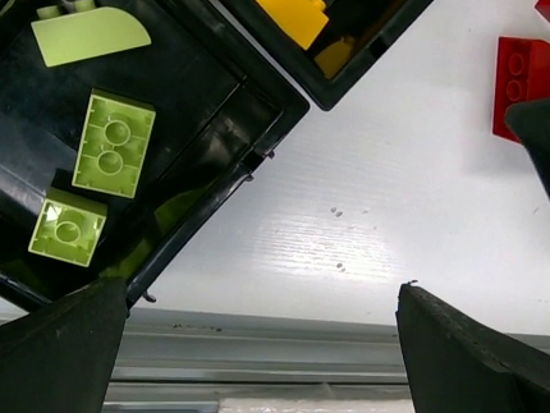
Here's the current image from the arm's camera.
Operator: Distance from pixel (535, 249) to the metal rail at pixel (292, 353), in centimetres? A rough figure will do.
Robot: 21 centimetres.
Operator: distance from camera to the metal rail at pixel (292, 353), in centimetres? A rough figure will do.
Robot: 38 centimetres.
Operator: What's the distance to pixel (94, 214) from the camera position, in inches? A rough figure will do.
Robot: 10 inches.
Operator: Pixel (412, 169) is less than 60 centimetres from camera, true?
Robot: Yes.
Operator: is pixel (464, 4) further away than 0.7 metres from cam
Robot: No.
